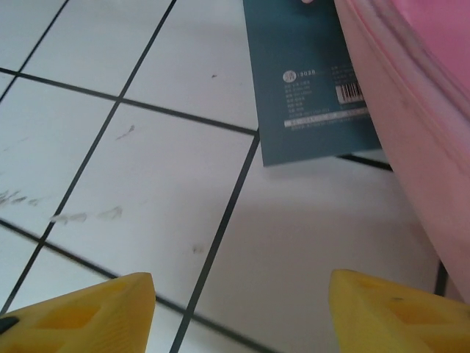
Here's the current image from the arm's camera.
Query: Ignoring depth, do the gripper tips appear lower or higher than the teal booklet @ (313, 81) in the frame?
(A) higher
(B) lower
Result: B
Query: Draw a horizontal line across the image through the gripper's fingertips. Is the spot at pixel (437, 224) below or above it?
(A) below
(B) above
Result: B
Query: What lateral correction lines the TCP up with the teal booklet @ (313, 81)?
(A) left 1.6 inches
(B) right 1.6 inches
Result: B
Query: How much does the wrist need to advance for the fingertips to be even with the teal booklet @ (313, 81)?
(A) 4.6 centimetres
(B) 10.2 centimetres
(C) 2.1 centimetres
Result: B
